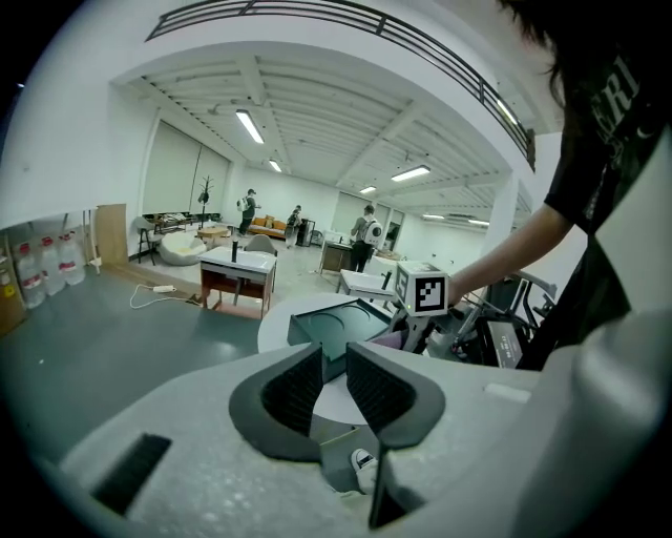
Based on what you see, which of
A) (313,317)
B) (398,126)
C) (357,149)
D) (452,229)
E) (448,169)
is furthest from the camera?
(452,229)

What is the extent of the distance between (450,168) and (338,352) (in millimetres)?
3686

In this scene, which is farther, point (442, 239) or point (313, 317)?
point (442, 239)

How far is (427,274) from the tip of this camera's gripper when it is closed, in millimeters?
171

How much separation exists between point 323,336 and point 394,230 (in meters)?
5.232

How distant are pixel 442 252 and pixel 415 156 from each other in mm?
3623

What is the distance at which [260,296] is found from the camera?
4.531ft

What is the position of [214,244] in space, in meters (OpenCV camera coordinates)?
(-3.165, -0.550, 3.520)

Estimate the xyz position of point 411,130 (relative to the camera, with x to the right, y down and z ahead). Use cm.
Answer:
(111.9, -202.2, 182.0)

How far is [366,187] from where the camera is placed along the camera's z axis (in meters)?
4.665

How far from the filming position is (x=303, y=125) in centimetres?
236.2

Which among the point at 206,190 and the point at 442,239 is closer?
the point at 206,190

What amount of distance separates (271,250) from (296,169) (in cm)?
382.5

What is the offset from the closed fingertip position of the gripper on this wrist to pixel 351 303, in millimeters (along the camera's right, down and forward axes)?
(38, 63, 369)

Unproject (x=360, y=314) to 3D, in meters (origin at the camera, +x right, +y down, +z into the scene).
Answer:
(0.068, 0.138, 0.429)

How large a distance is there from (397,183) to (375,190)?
0.799 metres

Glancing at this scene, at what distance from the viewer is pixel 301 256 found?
14.786 ft

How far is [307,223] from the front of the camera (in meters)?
5.149

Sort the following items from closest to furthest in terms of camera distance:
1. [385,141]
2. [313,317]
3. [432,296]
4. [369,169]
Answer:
[432,296] → [313,317] → [385,141] → [369,169]

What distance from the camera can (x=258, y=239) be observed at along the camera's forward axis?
2335 millimetres

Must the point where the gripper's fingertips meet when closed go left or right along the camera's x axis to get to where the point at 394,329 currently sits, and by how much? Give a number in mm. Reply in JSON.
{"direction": "right", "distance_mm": 113}

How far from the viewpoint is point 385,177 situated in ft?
13.005

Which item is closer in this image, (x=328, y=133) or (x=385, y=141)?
(x=385, y=141)

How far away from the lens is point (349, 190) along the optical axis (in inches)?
195.37

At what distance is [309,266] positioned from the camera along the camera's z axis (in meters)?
3.888

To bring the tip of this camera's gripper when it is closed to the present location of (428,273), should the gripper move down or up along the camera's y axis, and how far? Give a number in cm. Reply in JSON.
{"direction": "up", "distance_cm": 4.1}

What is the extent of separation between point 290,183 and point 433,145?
4328mm
